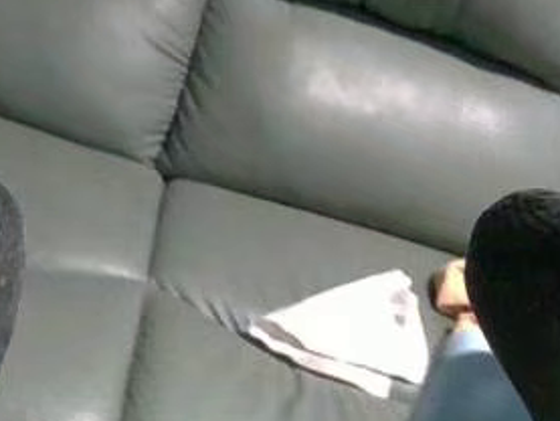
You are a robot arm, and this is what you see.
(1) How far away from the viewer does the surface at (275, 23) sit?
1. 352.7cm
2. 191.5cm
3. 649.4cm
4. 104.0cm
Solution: 4. 104.0cm
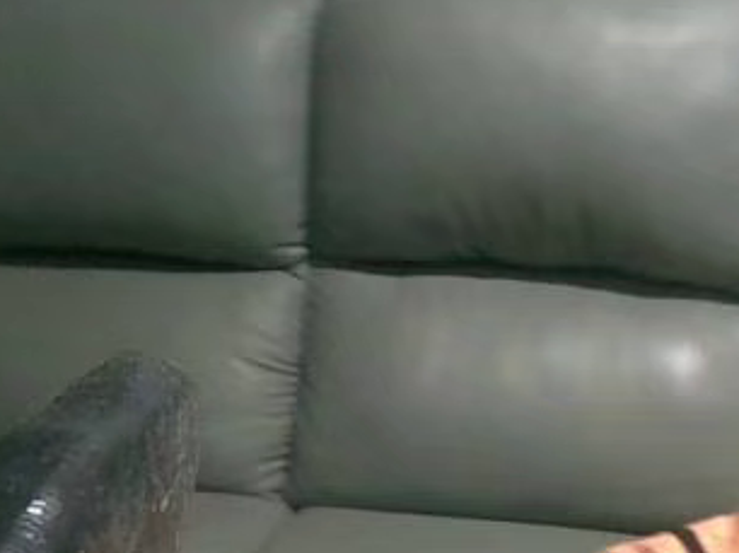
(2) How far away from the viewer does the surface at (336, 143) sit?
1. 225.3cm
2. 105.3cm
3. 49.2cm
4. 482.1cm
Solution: 2. 105.3cm
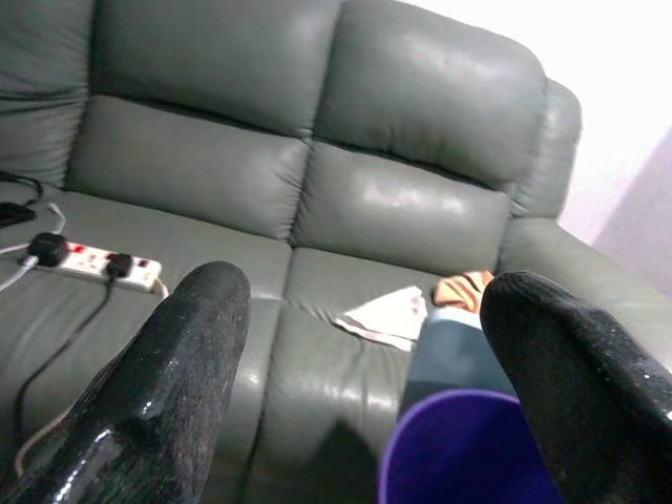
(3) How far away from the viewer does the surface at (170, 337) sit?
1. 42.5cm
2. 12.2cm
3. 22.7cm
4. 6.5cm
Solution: 4. 6.5cm
